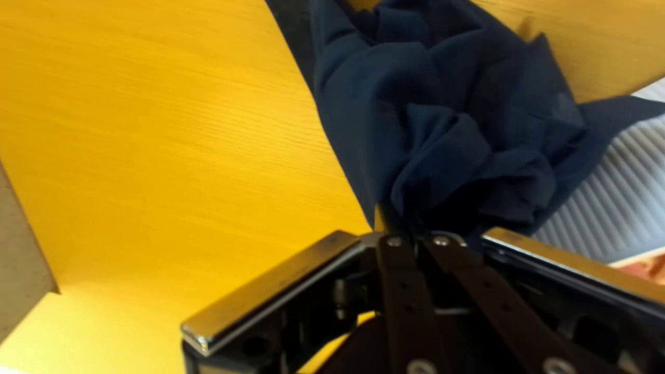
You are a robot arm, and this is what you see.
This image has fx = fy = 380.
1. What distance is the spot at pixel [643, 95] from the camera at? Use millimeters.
288 millimeters
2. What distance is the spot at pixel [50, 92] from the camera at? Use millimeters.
422 millimeters
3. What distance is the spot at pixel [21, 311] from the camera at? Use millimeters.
622 millimeters
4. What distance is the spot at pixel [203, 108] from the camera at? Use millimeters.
396 millimeters
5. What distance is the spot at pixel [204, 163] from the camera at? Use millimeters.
441 millimeters
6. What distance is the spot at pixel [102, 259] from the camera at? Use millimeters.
598 millimeters
